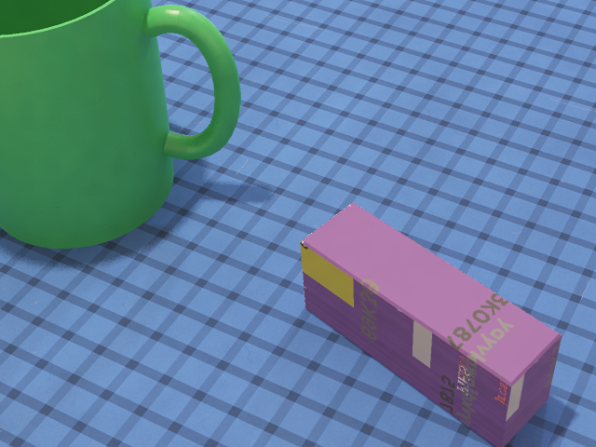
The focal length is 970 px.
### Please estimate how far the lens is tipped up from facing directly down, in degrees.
45

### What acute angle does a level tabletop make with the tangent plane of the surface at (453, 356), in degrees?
90

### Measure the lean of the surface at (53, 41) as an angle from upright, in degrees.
0

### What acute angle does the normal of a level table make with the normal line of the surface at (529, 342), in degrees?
0

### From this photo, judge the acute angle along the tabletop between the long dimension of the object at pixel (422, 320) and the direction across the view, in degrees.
45

